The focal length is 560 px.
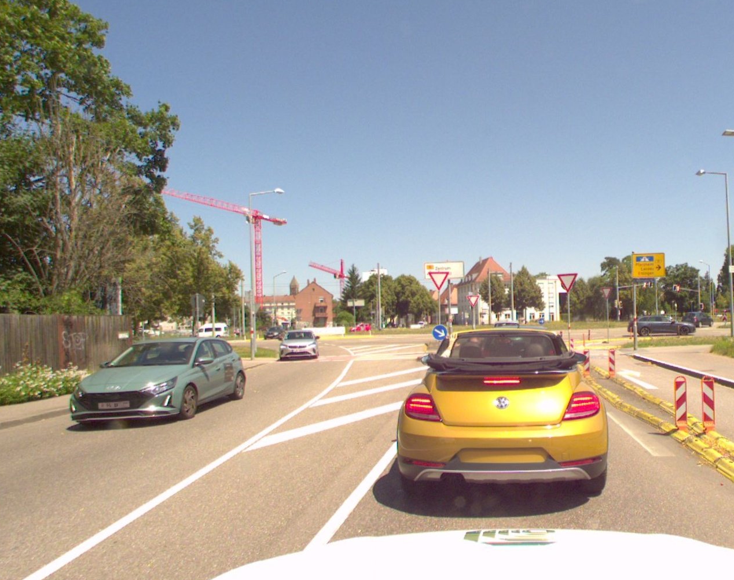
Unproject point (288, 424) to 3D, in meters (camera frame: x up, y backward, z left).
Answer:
(-2.07, -9.21, 1.08)

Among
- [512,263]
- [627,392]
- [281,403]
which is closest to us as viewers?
[627,392]

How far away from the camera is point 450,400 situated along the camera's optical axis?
14.7 ft

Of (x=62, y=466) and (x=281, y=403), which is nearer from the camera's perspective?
(x=62, y=466)

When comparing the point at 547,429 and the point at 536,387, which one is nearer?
the point at 547,429

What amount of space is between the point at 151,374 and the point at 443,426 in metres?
8.01

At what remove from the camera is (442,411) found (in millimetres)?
4437

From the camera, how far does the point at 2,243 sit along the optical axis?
19.8 m

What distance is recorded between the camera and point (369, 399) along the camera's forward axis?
11.5 m

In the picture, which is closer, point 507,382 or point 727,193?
point 507,382

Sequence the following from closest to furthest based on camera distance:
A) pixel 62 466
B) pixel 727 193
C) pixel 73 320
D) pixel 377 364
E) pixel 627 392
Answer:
1. pixel 62 466
2. pixel 627 392
3. pixel 73 320
4. pixel 377 364
5. pixel 727 193

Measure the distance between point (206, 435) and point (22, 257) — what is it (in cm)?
1513

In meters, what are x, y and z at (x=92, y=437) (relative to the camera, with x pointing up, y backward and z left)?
(-2.26, -9.78, 3.98)

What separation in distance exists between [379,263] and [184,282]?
34.1 m

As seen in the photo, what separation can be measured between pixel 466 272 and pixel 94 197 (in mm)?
13825

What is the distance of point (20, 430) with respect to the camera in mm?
11143

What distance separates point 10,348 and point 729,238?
31.8 metres

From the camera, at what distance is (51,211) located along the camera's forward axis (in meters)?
20.3

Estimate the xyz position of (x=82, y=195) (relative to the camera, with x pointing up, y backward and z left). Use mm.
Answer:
(2725, -19673, 8080)

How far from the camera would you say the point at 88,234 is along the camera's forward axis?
66.5 feet

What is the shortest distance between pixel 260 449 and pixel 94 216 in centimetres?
1531

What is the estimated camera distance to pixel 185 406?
11.0m

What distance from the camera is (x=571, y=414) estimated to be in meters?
4.26
